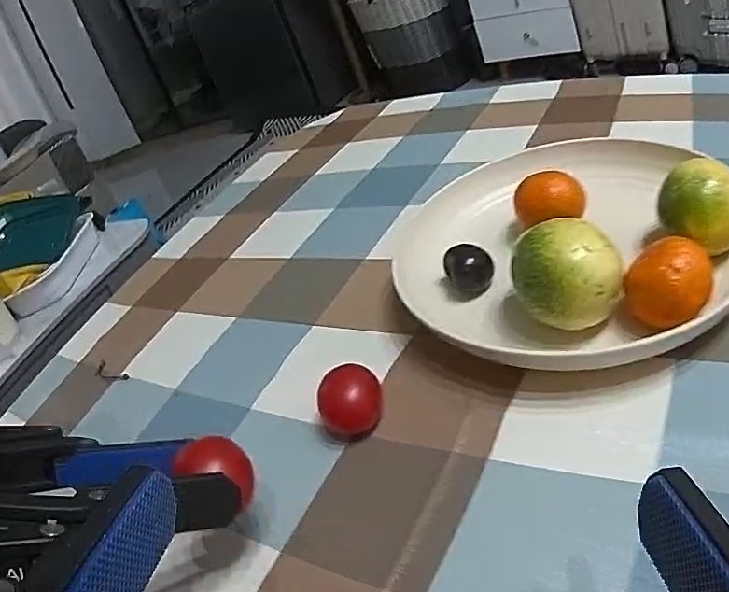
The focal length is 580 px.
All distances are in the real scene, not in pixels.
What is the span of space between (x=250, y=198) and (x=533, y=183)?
31.0 cm

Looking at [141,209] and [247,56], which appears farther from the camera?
[247,56]

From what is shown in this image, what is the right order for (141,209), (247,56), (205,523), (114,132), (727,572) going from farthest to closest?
(114,132)
(247,56)
(141,209)
(205,523)
(727,572)

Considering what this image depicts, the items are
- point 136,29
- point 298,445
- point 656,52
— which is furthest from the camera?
point 136,29

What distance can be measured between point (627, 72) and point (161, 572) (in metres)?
1.87

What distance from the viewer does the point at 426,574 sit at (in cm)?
18.5

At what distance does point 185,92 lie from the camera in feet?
8.84

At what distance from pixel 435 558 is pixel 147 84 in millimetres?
3103

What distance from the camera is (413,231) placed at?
1.063 ft

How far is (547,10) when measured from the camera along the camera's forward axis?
5.321ft

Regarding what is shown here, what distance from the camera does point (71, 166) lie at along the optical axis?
1.73 m

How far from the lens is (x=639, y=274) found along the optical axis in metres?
0.22

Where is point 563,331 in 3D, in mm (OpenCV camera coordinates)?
(91, 16, 251)

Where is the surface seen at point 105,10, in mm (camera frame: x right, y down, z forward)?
(-1370, -1487, 2511)

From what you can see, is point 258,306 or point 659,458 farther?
point 258,306

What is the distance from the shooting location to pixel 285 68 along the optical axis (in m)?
2.19

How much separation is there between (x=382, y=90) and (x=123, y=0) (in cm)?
148.7

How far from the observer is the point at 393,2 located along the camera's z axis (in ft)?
5.92

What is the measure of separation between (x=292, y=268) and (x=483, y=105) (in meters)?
0.27

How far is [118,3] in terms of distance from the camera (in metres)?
2.45

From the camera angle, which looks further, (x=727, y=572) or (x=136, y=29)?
(x=136, y=29)

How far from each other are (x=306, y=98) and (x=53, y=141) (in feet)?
3.37

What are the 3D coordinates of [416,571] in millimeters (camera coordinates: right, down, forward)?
(17, 98, 187)
